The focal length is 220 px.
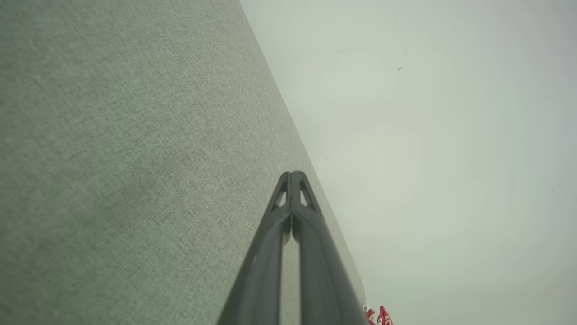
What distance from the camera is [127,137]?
142mm

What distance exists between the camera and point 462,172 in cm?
63.8

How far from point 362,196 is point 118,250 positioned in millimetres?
697

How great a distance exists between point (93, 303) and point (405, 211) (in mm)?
805

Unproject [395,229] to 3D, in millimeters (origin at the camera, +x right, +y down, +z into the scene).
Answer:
(387, 205, 776)

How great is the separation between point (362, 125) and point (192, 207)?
0.548m

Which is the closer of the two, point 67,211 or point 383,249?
point 67,211

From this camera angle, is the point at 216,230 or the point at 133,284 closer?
the point at 133,284

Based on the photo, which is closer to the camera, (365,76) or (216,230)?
(216,230)

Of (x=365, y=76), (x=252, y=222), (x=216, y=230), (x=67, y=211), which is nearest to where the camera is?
(x=67, y=211)

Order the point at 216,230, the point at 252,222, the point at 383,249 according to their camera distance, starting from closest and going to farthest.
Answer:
the point at 216,230 < the point at 252,222 < the point at 383,249

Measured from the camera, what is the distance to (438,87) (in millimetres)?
544

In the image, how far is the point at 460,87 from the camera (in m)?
0.537

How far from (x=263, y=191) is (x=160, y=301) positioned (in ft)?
0.530

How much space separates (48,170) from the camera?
10.3cm

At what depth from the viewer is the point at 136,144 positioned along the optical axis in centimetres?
14.7

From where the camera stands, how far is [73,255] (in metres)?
0.106

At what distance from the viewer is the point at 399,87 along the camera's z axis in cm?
55.7

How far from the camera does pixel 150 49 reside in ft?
0.581

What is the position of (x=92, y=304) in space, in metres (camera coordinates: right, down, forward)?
(-0.103, 0.069, 0.108)

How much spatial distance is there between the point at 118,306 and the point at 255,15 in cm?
59.5

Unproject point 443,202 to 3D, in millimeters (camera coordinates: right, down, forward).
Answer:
(507, 97, 694)

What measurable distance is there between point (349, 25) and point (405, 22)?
0.422ft
